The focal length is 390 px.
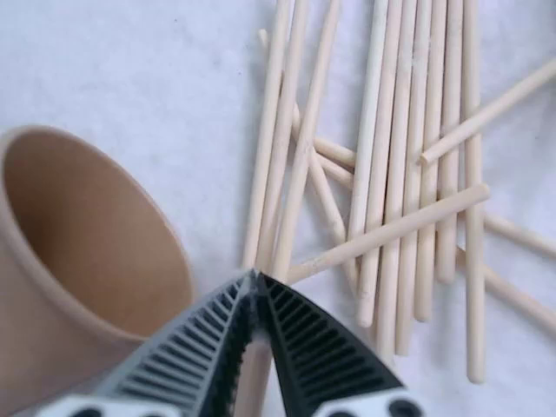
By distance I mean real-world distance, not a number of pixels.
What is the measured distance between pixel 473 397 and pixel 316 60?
13.1 centimetres

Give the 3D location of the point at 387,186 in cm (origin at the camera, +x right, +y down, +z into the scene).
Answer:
(3.8, -0.7, 13.6)

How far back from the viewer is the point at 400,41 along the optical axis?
0.155 metres

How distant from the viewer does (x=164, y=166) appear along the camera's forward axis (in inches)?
6.26

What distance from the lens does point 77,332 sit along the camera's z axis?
0.098m

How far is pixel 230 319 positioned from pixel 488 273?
0.281ft

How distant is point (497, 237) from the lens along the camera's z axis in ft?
0.438

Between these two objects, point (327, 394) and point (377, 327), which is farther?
point (377, 327)

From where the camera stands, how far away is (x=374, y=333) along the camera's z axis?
0.139 m

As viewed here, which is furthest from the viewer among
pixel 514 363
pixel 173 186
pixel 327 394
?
pixel 173 186

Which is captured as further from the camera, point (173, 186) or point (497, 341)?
point (173, 186)

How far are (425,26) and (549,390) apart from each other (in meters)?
0.137

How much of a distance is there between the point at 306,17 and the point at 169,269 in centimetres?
11.2

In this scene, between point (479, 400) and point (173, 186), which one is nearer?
point (479, 400)

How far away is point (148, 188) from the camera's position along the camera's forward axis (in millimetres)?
158

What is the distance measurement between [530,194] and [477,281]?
3.9 cm

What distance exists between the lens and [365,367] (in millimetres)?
84

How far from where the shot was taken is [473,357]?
0.125m

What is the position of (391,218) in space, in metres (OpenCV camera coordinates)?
(0.038, 0.004, 0.132)

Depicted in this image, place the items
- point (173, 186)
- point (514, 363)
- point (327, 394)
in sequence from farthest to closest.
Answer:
1. point (173, 186)
2. point (514, 363)
3. point (327, 394)

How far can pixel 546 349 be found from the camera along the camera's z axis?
0.418 ft

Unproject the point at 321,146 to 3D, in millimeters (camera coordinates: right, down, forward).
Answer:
(16, -23, 146)

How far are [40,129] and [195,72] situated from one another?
0.074 m
